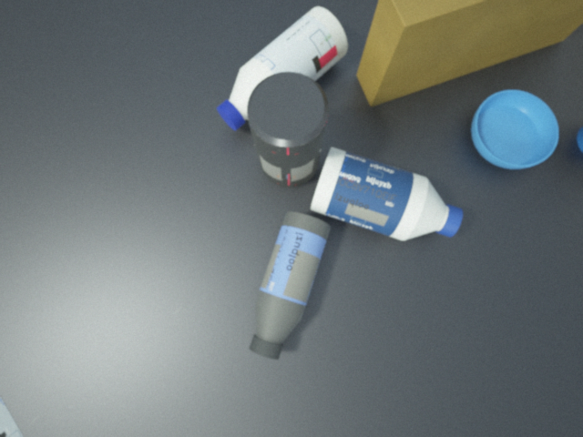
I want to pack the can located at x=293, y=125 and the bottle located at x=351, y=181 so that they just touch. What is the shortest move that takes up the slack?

Approx. 8 mm

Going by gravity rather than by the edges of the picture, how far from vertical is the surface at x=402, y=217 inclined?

Approx. 54 degrees

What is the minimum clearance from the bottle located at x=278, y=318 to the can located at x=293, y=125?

Approx. 33 mm

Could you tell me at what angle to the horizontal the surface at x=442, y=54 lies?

Approx. 90 degrees

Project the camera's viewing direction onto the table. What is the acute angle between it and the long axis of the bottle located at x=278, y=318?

Approx. 19 degrees

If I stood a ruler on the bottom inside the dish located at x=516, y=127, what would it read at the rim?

Approx. 20 mm

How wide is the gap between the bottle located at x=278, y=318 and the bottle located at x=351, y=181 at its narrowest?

Approx. 10 mm

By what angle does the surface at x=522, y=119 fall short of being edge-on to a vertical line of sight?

Approx. 90 degrees

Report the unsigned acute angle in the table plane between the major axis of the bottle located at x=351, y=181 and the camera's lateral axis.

Approx. 19 degrees

